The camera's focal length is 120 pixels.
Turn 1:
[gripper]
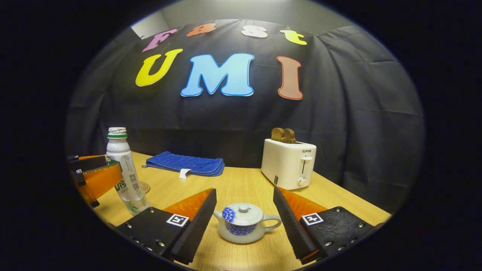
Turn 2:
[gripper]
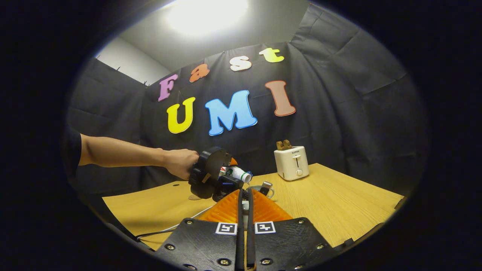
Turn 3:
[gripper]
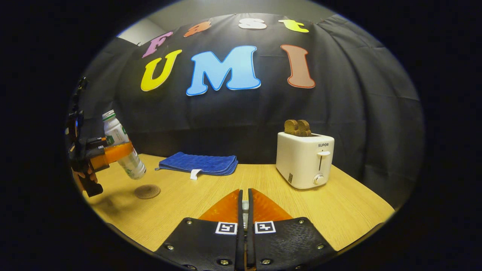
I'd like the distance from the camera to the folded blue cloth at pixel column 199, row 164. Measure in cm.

about 46.3 centimetres

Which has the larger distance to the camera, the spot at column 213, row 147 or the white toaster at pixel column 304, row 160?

the spot at column 213, row 147

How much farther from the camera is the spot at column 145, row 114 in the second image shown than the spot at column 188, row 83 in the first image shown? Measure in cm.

52.9 centimetres

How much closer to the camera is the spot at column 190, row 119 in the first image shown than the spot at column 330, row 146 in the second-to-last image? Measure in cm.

12.7 centimetres

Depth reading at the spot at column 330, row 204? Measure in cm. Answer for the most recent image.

about 18.4 centimetres

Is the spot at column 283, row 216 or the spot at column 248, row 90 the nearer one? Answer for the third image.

the spot at column 283, row 216

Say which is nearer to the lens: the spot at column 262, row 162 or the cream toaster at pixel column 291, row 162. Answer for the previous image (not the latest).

the cream toaster at pixel column 291, row 162

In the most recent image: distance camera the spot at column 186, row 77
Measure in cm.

about 49.7 centimetres

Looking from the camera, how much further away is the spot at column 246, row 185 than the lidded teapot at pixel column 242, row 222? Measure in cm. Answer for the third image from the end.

about 25.0 centimetres

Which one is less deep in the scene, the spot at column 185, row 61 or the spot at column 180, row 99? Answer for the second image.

the spot at column 180, row 99

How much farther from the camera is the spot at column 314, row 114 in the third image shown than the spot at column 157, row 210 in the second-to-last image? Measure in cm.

18.1 centimetres

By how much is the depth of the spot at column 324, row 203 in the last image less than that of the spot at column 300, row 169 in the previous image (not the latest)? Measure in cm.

28.3 centimetres

